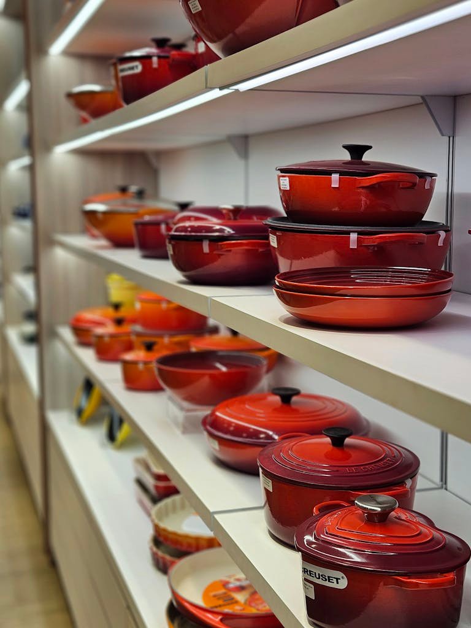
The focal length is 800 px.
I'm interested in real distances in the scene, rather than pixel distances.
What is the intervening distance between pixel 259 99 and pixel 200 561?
3.14 feet

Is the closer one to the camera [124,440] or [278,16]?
[278,16]

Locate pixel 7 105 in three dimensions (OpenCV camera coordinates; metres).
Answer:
(-1.59, -1.46, 5.60)

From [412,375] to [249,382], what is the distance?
1120 mm

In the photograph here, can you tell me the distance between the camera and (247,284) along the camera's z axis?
1.47 meters

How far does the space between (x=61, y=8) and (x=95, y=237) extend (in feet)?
3.11

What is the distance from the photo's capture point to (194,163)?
111 inches

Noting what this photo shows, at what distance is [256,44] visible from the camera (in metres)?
1.12

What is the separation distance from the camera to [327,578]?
864 mm

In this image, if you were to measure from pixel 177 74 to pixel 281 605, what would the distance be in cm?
131

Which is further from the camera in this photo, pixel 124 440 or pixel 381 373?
pixel 124 440

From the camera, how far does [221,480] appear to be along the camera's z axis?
4.85 feet

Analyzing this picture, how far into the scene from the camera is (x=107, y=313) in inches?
120

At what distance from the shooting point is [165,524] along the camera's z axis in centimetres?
199

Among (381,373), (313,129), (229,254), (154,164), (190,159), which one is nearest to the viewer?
(381,373)

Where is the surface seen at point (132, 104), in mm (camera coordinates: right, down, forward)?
(-227, -463, 1773)

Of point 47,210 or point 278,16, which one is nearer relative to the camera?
point 278,16

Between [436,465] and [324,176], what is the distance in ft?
1.91

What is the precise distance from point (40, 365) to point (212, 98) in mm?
2369

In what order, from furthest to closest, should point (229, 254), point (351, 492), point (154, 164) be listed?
point (154, 164)
point (229, 254)
point (351, 492)

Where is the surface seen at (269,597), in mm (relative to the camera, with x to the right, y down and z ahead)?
(45, 373, 1054)

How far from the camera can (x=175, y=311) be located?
8.09 ft

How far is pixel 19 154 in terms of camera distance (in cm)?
540
